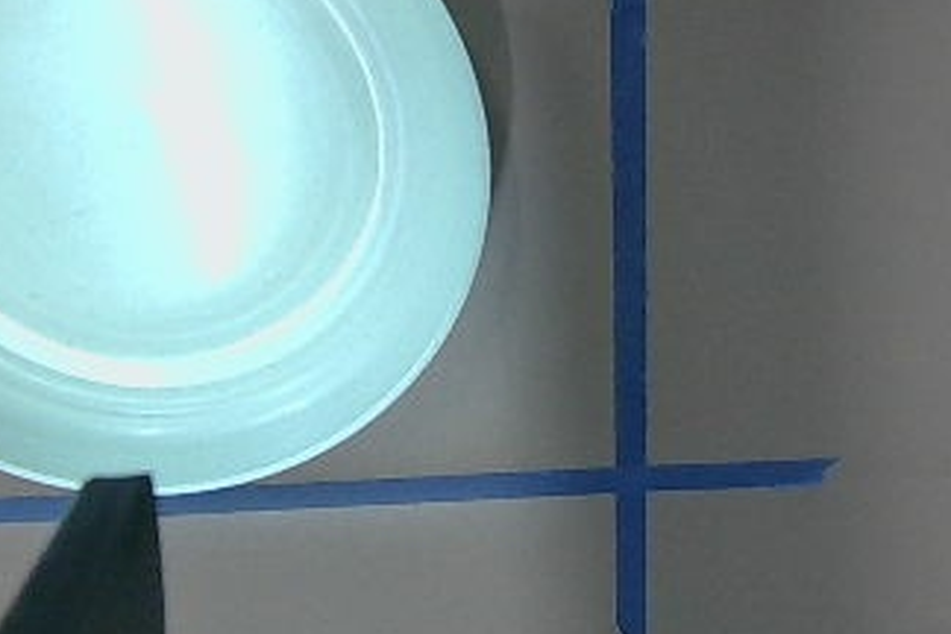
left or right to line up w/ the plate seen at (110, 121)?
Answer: Left
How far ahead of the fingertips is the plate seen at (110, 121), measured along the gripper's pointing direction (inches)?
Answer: 8.6 inches
